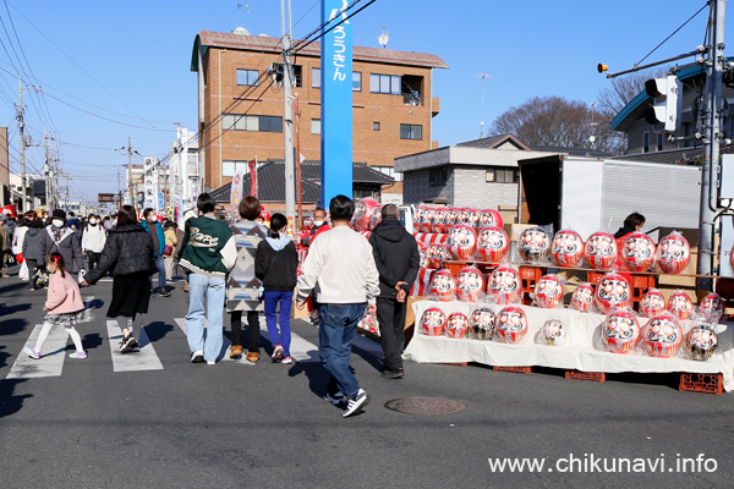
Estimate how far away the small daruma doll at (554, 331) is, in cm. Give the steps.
Opposite edges: (553, 319), (553, 345)
Physical size: about 30.9 cm
Apparent size = 345 - 319 = 26 px
Focal length: about 640 px
Depth = focal length * physical size / apparent size = 640 * 30.9 / 26 = 760.6 cm
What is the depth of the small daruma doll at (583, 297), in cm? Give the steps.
Opposite edges: (584, 282), (584, 312)
Physical size: about 35.5 cm
Apparent size = 312 - 282 = 30 px
Depth = focal length * physical size / apparent size = 640 * 35.5 / 30 = 757.3 cm
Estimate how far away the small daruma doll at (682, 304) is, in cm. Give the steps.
Opposite edges: (680, 289), (680, 320)
Physical size: about 34.5 cm
Apparent size = 320 - 289 = 31 px
Depth = focal length * physical size / apparent size = 640 * 34.5 / 31 = 712.3 cm
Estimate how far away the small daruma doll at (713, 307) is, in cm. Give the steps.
Opposite edges: (711, 292), (711, 323)
Physical size: about 35.1 cm
Apparent size = 323 - 292 = 31 px
Depth = focal length * physical size / apparent size = 640 * 35.1 / 31 = 724.6 cm
